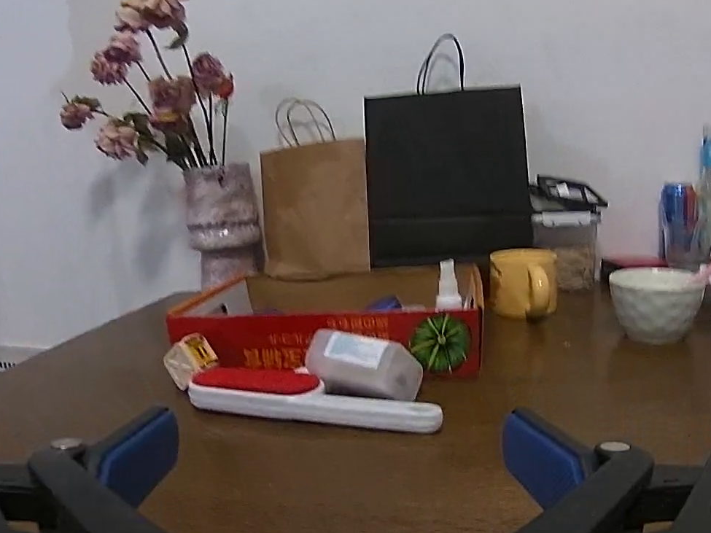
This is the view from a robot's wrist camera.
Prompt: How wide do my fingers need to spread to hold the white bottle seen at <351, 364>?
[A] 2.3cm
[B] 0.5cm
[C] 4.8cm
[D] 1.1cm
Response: [C]

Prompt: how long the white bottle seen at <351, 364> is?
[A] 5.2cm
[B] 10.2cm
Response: [B]

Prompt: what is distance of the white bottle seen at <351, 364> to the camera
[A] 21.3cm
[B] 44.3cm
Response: [B]

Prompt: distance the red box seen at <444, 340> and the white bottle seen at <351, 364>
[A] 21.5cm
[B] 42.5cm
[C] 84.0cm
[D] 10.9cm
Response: [D]

